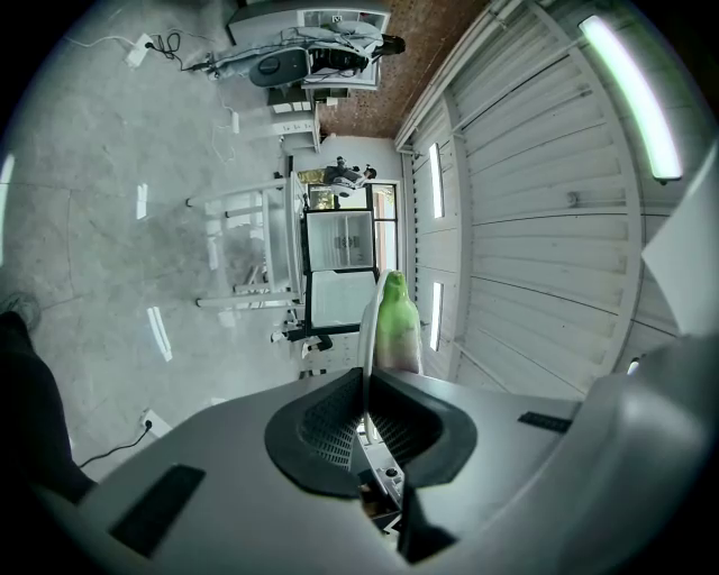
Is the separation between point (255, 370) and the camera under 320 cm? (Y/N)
Y
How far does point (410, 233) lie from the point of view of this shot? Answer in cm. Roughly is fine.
~379 cm
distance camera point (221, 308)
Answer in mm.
~1158 mm
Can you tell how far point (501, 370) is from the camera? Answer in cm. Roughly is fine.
~162 cm
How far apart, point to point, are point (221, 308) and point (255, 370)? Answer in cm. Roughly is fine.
~82 cm
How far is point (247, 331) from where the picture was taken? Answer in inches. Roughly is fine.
~60 in
